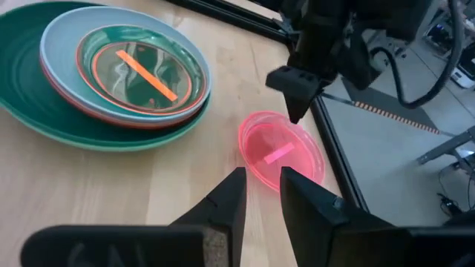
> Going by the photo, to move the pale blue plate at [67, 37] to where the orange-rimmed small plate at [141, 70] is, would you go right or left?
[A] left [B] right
[B] right
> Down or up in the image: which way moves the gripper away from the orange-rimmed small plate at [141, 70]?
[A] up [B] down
[B] down
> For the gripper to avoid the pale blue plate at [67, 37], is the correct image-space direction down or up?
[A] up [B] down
[B] down
